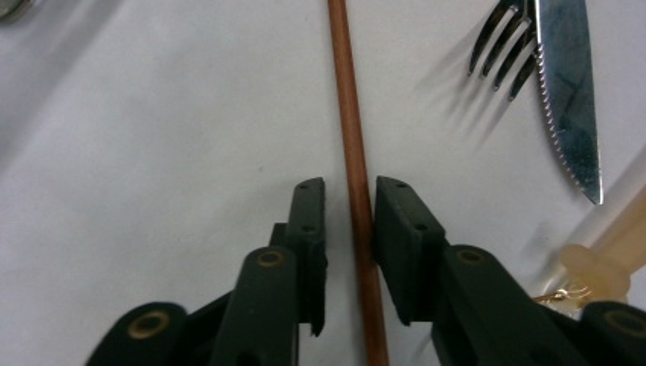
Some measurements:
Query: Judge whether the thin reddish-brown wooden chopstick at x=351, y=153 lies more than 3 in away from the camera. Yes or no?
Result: Yes
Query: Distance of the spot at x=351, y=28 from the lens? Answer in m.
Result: Approx. 0.115 m
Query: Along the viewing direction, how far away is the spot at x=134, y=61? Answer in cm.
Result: Approx. 11.3 cm
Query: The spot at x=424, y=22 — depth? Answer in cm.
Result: Approx. 11.6 cm
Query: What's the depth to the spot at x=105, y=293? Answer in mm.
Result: Approx. 108 mm
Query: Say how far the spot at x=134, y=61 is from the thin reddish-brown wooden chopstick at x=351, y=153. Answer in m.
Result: Approx. 0.081 m
